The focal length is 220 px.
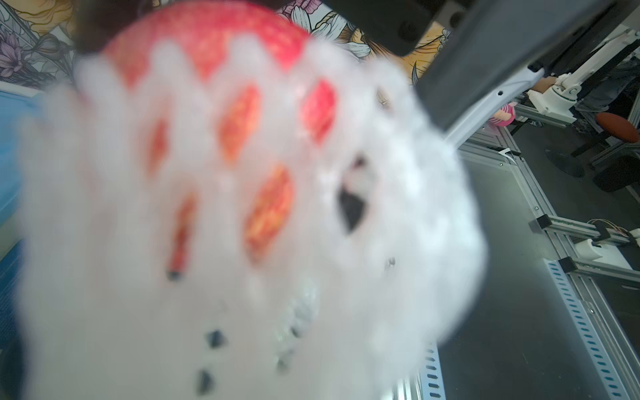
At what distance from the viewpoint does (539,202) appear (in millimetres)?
659

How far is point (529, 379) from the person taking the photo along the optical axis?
39.3 centimetres

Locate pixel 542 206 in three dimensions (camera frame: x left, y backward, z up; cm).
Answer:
(-66.9, -65.5, -3.6)

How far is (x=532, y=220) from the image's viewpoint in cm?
61.5

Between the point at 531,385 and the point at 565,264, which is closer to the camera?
the point at 531,385

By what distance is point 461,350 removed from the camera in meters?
0.396

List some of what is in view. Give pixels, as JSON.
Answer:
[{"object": "white foam net", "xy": [242, 242]}]

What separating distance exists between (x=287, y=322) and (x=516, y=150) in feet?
3.460

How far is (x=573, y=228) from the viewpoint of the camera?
0.597 metres

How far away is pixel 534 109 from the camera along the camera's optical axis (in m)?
0.952

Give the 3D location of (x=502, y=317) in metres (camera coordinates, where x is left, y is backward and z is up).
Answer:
(-0.375, -0.444, -0.229)

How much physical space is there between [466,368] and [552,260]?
0.389m

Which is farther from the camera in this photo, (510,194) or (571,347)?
(510,194)

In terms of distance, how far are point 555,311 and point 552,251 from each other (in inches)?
6.45

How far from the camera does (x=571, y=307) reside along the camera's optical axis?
48.6 cm

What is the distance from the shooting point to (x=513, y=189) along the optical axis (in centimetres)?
67.2

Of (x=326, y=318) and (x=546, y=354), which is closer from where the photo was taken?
(x=326, y=318)

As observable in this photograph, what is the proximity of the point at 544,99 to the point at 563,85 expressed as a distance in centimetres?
7.0
